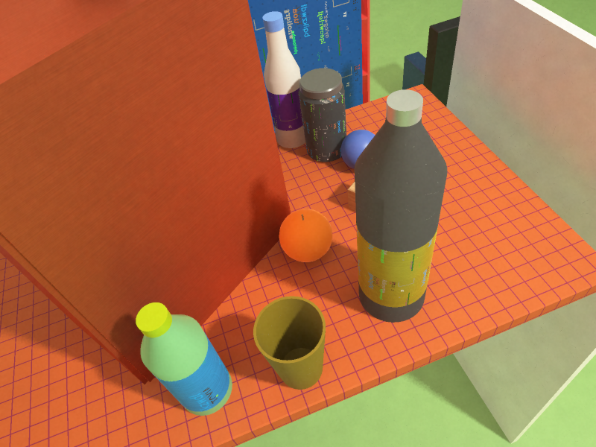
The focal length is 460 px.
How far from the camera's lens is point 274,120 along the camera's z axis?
80.2 cm

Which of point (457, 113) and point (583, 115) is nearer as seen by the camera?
point (583, 115)

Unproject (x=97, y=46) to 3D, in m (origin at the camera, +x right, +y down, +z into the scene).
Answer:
(-0.153, -0.135, 0.346)

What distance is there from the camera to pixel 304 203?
29.26 inches

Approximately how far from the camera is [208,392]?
50.5cm

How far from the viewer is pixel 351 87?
123.7 cm

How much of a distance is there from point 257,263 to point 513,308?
1.156ft

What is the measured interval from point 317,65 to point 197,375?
2.932 feet

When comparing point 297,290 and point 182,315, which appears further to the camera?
point 297,290

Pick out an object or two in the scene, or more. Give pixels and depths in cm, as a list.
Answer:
- cup (292, 340): 56.5 cm
- bottle (183, 359): 44.5 cm

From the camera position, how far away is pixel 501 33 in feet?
2.48

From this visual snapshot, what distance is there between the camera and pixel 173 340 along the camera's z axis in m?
0.44

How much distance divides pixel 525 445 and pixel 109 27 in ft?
4.74

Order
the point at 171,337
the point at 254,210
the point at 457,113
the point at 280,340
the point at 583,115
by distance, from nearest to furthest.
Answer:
1. the point at 171,337
2. the point at 280,340
3. the point at 254,210
4. the point at 583,115
5. the point at 457,113

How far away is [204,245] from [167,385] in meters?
0.17

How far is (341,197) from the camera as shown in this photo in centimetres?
74.1

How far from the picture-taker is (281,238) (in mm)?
638

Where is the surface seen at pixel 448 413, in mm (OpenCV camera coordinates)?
(448, 568, 1360)
